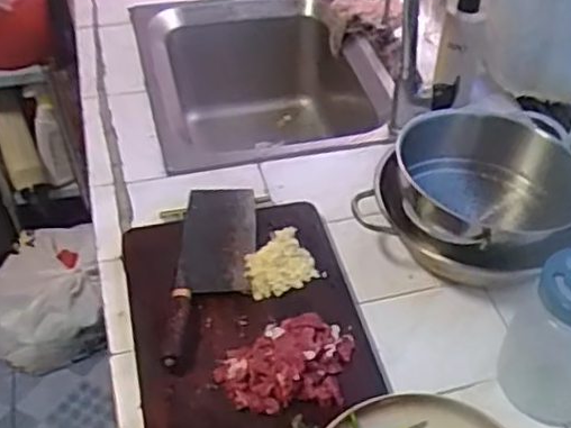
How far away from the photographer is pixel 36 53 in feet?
4.760

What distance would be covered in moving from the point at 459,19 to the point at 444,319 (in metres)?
0.481

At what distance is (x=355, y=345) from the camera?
2.570ft

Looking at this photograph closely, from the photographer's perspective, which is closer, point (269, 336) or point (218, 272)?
point (269, 336)

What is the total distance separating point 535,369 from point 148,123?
0.647 m

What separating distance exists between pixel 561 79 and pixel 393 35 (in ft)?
1.043

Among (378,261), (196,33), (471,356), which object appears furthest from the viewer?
(196,33)

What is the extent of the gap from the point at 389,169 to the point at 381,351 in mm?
247

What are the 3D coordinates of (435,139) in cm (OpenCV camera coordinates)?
(20.0, -9.8, 95.2)

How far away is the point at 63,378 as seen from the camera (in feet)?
5.182

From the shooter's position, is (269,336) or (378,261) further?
(378,261)

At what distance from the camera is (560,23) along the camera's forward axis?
3.308 feet

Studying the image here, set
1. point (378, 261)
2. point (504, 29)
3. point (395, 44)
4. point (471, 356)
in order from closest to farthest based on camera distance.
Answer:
point (471, 356)
point (378, 261)
point (504, 29)
point (395, 44)

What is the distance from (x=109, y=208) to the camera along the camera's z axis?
99.8cm

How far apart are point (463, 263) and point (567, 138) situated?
0.891ft

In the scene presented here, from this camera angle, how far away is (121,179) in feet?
3.416

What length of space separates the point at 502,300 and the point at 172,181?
473 mm

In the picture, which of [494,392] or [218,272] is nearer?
[494,392]

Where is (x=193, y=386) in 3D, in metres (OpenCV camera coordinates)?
(-0.095, 0.181, 0.755)

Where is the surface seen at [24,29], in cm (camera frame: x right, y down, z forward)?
(-46.9, -33.1, 140.9)

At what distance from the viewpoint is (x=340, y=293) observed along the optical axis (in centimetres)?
85.3

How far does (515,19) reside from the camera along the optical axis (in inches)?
41.74

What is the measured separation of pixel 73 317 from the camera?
1540 mm
